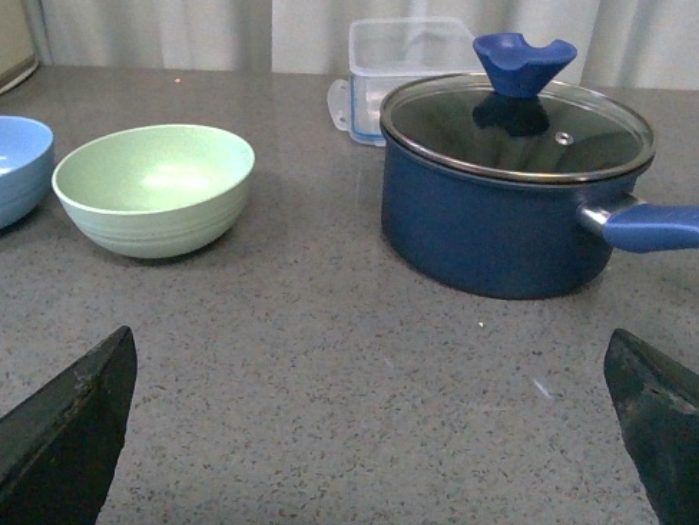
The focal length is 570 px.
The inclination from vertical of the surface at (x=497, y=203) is 7 degrees.
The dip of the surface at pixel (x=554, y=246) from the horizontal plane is 83 degrees.
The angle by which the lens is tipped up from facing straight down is 55 degrees.
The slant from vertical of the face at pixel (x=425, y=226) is 4 degrees.
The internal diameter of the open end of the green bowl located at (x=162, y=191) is 12.1 centimetres.
